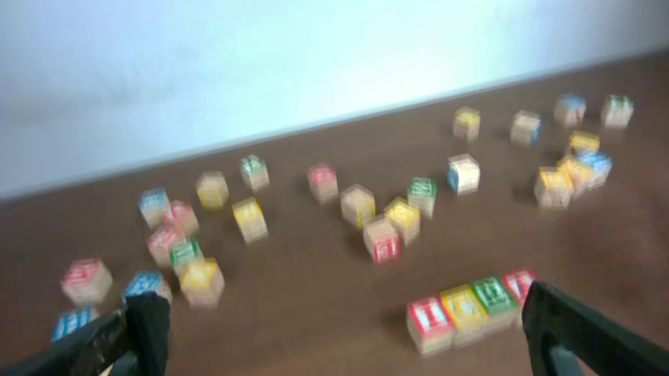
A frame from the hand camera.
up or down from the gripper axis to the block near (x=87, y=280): down
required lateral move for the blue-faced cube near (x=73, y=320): left
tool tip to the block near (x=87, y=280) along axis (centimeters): 21.2
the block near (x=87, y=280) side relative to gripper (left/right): left
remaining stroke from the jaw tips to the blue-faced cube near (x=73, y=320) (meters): 0.162
